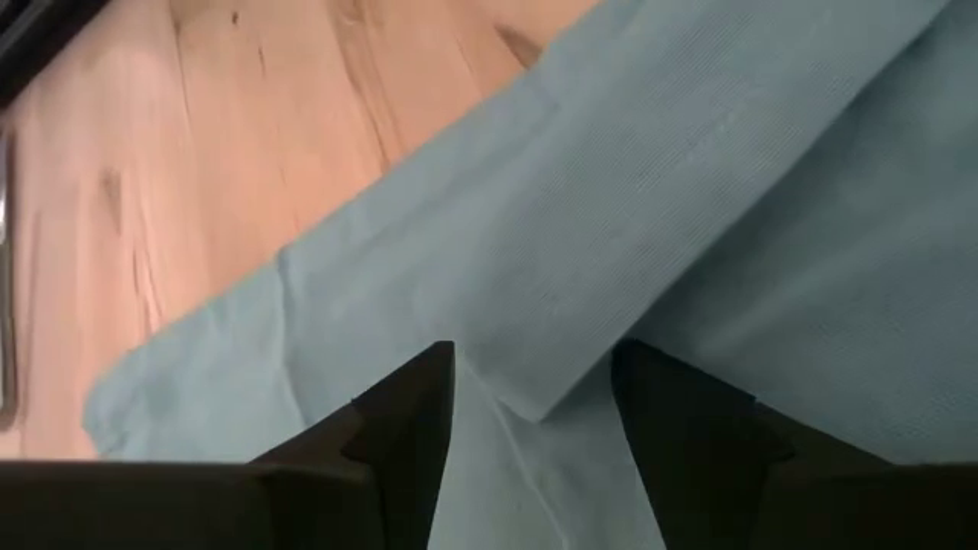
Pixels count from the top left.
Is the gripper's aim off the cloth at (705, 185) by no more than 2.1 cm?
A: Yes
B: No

B

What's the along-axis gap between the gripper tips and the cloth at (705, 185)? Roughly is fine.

1 cm

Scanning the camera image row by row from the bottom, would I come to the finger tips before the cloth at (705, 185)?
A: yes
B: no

A

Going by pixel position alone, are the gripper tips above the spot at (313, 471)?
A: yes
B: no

A

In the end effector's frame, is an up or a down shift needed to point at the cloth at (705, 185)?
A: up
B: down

A

